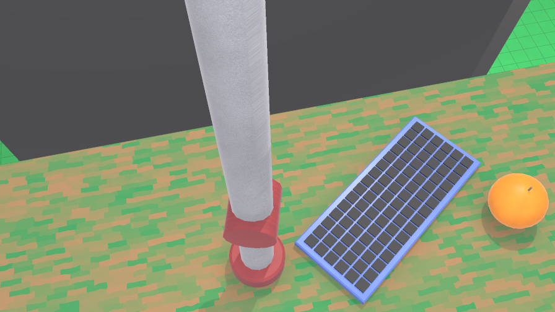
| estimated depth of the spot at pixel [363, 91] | 150.3 cm |
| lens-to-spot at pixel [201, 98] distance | 135.9 cm |
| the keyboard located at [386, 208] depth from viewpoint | 78.4 cm |
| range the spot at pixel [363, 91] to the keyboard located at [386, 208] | 77.1 cm |
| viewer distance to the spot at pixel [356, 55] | 134.4 cm |
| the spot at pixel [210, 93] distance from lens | 35.7 cm |
